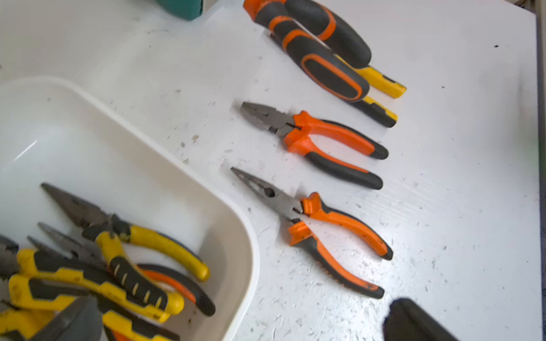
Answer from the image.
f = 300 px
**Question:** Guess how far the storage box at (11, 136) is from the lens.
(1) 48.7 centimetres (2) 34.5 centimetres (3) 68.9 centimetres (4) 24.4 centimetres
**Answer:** 4

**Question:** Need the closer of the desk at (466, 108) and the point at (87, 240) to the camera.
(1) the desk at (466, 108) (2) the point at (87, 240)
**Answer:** 2

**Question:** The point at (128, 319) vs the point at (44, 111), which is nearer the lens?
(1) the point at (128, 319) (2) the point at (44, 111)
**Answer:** 1

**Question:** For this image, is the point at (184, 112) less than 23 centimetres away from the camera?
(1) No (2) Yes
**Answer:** 1

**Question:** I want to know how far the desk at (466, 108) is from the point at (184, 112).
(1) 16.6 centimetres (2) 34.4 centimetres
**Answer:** 2

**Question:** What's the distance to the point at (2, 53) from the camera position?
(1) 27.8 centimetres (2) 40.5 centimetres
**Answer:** 1

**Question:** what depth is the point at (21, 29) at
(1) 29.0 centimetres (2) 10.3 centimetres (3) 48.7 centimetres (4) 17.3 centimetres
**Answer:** 1

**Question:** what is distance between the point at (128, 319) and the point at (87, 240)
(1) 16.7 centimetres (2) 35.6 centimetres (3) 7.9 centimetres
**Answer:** 3

